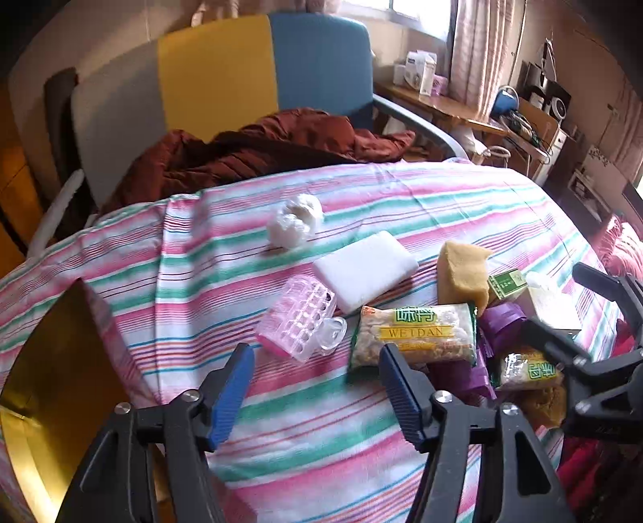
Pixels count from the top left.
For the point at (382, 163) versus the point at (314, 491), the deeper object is the point at (382, 163).
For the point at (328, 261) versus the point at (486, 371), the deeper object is the point at (328, 261).
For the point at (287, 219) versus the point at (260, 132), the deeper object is the point at (260, 132).
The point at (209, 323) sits 21 cm from the camera.
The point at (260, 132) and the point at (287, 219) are 29 cm apart.
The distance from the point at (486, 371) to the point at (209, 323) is 25 cm.
